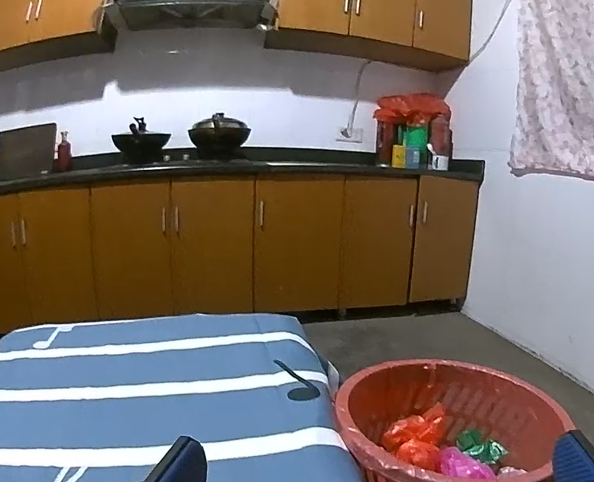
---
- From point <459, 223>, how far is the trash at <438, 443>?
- about 1.78 m
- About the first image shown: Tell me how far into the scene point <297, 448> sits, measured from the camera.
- about 0.35 m
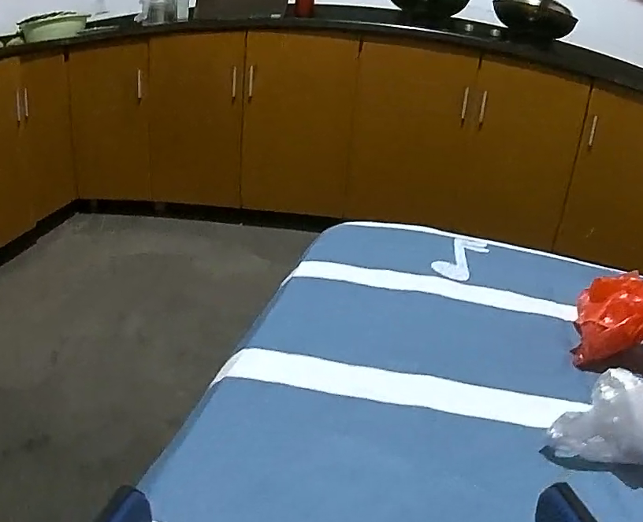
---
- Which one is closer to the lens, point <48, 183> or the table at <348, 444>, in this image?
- the table at <348, 444>
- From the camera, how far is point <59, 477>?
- about 0.76 m
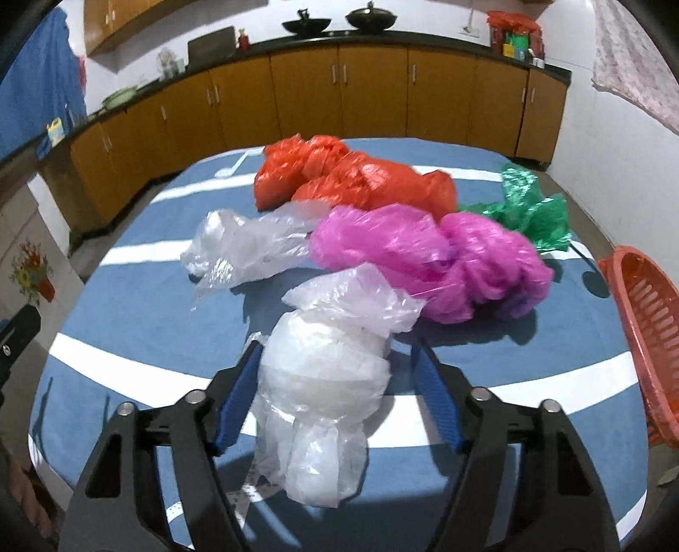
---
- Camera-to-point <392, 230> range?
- about 0.11 m
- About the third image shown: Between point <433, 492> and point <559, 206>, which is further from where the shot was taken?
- point <559, 206>
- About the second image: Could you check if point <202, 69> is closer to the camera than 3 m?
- yes
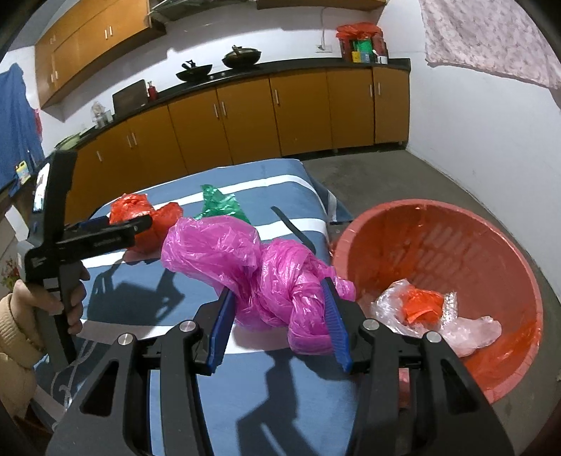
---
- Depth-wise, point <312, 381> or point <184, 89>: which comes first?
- point <312, 381>
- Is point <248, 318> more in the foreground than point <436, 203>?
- yes
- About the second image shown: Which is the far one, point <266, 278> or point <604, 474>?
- point <266, 278>
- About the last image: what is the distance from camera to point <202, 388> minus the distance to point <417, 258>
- about -0.18 m
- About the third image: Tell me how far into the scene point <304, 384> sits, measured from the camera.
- about 0.09 m
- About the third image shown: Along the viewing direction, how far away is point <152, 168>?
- about 1.48 m
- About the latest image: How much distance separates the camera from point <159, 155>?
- about 1.46 m
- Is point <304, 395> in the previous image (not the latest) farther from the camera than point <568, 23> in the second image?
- no
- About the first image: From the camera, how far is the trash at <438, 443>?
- about 0.47 m
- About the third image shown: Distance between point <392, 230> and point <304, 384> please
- about 0.07 m
